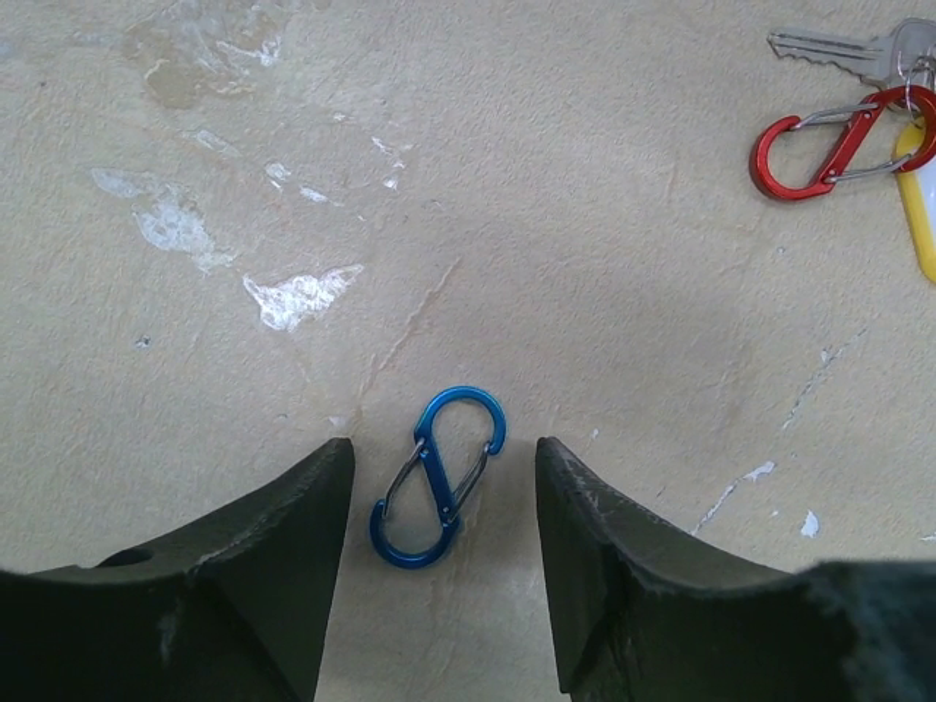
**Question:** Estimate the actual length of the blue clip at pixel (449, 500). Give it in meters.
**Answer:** 0.053

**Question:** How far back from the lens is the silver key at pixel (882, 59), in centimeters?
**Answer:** 15.4

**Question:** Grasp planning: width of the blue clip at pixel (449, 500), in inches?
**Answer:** 0.7

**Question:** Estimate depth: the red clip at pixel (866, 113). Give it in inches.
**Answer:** 5.9

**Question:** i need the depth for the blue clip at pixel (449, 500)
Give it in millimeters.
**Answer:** 153

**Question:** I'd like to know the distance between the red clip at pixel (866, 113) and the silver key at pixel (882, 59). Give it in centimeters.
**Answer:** 1.8

